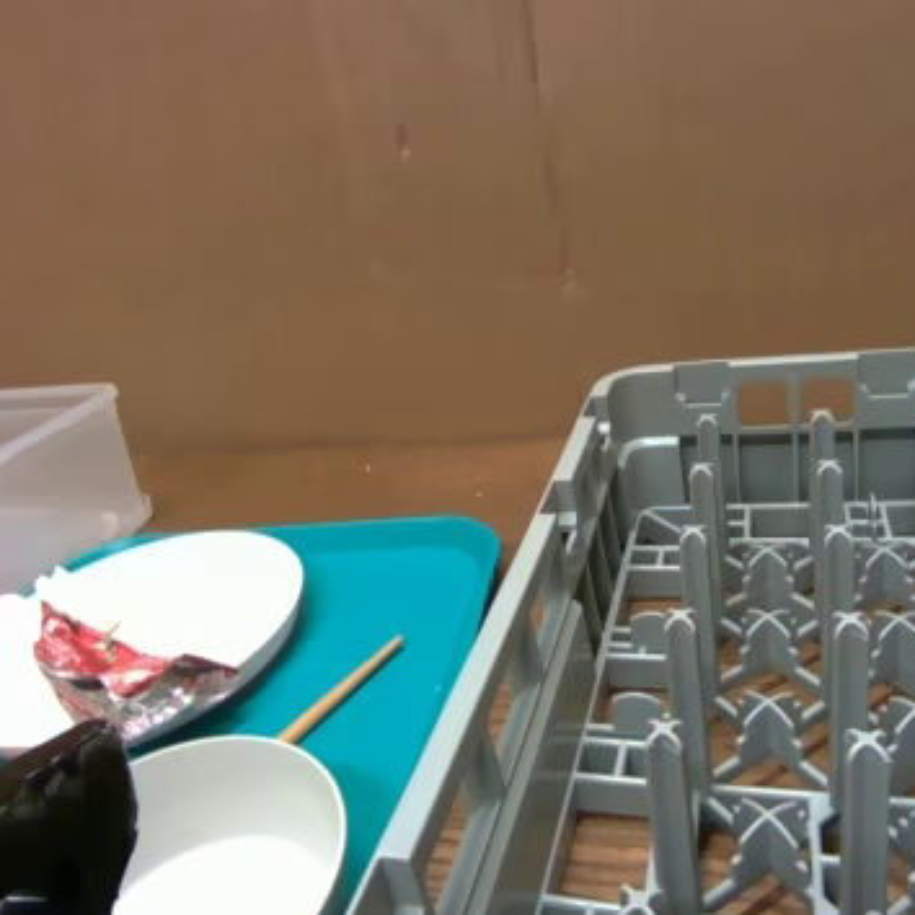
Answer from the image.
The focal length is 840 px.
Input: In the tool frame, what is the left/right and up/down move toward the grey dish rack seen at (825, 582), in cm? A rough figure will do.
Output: The sideways and vertical offset from the gripper's axis to the grey dish rack seen at (825, 582) is 11 cm to the right and 10 cm down.
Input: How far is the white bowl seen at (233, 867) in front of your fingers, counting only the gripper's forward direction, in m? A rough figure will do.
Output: About 0.15 m, forward only.
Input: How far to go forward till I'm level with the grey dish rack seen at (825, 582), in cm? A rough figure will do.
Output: It's 19 cm.
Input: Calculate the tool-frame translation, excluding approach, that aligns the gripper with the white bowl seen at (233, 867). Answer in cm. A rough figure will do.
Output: To center the white bowl seen at (233, 867) on the tool axis, the gripper moves 11 cm to the left and 20 cm down.
